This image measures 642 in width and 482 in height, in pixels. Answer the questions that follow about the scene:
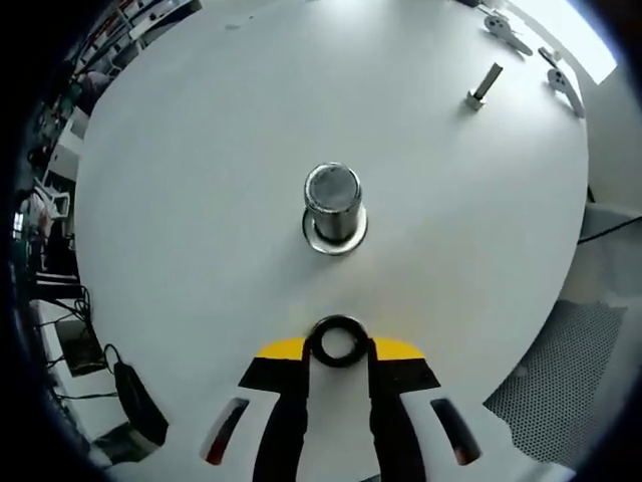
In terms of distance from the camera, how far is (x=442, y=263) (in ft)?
0.425

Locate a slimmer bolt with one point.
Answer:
(484,87)

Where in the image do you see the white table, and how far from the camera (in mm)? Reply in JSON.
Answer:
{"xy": [201, 151], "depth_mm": 145}

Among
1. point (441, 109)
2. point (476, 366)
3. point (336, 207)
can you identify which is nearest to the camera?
point (336, 207)

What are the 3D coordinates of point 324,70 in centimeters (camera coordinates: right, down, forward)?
(-1.1, -16.5, 15.1)

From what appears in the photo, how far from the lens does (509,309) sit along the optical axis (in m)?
0.124

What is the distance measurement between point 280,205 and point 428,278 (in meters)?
0.109

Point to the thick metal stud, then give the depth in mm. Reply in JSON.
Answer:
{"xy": [332, 206], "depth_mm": 67}

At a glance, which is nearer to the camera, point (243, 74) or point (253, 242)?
point (253, 242)

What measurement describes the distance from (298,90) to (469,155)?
0.510 feet

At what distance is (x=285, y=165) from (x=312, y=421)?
7.48 inches

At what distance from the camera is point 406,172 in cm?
13.7

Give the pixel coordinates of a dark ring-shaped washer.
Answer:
(337, 341)

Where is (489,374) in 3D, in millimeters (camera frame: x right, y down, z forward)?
(128, 107, 118)

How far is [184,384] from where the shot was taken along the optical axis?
12.2 centimetres

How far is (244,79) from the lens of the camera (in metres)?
0.154

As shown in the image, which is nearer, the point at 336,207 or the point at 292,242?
the point at 336,207

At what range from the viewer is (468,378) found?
0.391 ft

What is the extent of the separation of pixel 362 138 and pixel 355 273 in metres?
0.096

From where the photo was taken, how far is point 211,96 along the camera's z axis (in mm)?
154

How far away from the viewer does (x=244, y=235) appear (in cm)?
13.5
